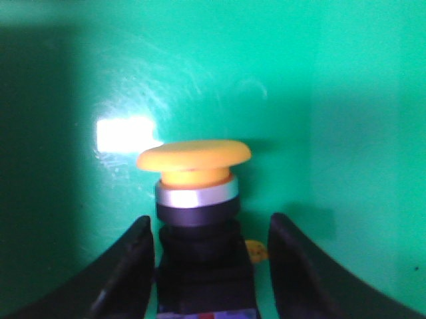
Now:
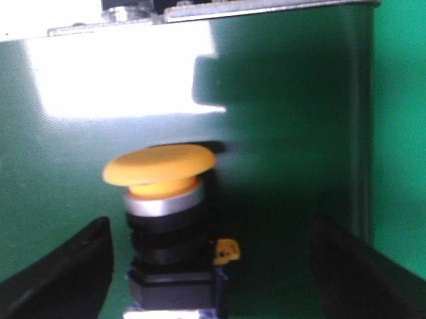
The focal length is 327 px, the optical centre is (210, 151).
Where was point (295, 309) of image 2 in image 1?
out of view
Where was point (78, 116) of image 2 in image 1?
out of view
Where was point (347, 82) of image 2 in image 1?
out of view
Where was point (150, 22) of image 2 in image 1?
out of view
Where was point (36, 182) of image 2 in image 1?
out of view
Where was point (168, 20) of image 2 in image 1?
out of view
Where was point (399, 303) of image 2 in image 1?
on the gripper
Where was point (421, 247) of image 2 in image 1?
out of view
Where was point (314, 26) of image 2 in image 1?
out of view
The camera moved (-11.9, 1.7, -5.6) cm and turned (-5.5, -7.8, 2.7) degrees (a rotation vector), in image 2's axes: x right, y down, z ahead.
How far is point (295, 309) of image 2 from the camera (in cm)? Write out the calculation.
Same point in image 1: out of view, so can't triangulate
Depth ≈ 14.5 cm
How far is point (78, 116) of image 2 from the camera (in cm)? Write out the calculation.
Same point in image 1: out of view, so can't triangulate
Depth ≈ 14.0 cm
